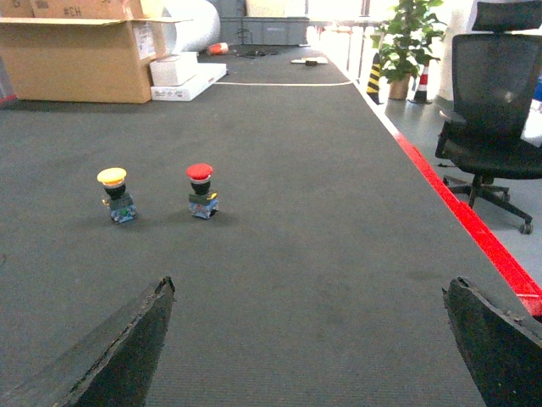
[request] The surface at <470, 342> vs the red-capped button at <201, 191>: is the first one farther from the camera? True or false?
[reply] False.
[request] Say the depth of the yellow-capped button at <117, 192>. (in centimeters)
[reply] 49.5 cm.
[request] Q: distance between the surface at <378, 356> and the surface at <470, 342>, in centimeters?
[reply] 26.6 cm.
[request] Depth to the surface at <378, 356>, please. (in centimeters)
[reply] 32.9 cm.
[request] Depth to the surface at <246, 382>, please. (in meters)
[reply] 0.306 m.
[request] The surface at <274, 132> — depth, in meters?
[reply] 0.910 m.
